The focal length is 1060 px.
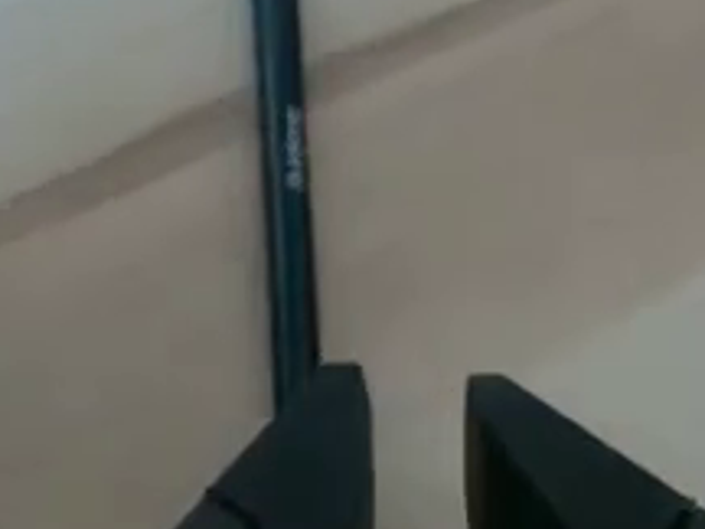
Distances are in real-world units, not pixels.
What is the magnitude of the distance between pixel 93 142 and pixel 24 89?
0.040ft

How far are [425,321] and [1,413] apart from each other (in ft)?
0.17

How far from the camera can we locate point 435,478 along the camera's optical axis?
0.12 meters

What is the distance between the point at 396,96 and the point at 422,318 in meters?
0.03

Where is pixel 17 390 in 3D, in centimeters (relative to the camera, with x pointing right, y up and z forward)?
(-3.9, -1.5, 12.3)

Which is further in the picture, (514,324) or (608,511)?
(514,324)

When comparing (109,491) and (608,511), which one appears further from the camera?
(109,491)

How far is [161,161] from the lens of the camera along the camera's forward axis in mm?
136

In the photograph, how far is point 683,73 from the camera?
0.488ft

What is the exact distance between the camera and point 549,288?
0.440ft

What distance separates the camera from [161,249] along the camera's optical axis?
13.1 cm

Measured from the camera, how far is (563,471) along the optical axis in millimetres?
82

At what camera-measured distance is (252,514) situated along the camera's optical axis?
0.07 m

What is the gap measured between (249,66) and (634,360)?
63 mm

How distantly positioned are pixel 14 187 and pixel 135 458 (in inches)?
1.50

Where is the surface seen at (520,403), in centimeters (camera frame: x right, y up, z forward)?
(1.5, -1.3, 9.7)

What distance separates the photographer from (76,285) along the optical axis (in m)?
0.13

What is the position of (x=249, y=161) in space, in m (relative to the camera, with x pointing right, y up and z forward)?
(-0.013, 0.013, 0.137)

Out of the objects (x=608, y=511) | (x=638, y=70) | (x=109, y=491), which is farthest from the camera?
(x=638, y=70)

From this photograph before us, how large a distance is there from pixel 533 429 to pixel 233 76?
0.07 m

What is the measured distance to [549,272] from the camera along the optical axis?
0.443ft

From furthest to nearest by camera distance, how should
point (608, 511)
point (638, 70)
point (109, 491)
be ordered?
point (638, 70) > point (109, 491) > point (608, 511)
